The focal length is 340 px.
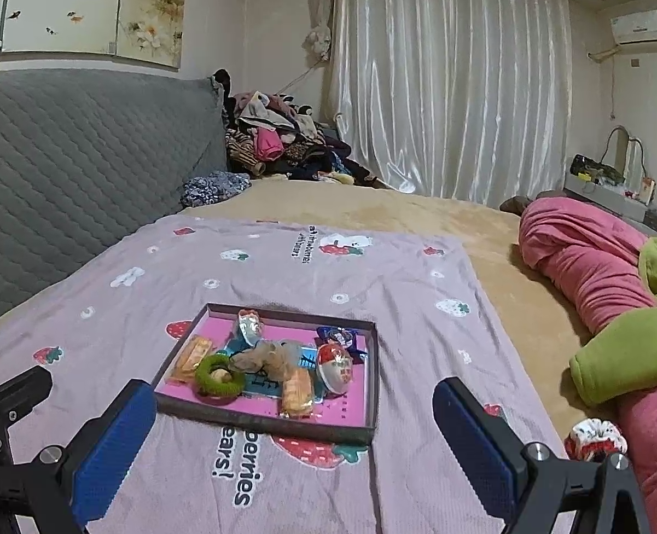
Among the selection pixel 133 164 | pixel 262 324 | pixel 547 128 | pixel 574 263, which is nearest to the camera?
pixel 262 324

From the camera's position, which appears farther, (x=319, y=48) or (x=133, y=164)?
(x=319, y=48)

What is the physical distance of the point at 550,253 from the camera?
31.30 inches

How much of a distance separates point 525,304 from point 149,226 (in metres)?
1.099

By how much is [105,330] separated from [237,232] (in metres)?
0.517

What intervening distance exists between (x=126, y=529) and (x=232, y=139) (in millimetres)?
1942

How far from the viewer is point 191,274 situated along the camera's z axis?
0.711 metres

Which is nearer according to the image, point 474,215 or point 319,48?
point 474,215

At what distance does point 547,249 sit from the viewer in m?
0.799

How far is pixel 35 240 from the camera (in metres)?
0.599

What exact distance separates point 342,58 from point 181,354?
8.370 feet

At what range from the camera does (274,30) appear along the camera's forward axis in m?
2.310

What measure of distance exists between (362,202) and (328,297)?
2.740 ft

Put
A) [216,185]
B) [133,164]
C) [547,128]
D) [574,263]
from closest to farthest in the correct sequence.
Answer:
[574,263], [133,164], [216,185], [547,128]

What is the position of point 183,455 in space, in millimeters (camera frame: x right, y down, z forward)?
(-168, 223, 326)

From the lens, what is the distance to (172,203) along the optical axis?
124.9 cm

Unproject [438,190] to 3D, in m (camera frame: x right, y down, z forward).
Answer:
(0.909, -0.628, 2.617)

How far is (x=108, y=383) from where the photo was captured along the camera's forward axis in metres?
0.399

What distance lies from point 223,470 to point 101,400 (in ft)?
0.697

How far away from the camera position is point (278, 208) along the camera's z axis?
126.7 centimetres

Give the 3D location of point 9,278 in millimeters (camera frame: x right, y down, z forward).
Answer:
(-731, 14, 513)

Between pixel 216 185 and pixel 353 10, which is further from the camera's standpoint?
pixel 353 10

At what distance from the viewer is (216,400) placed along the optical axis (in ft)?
1.366
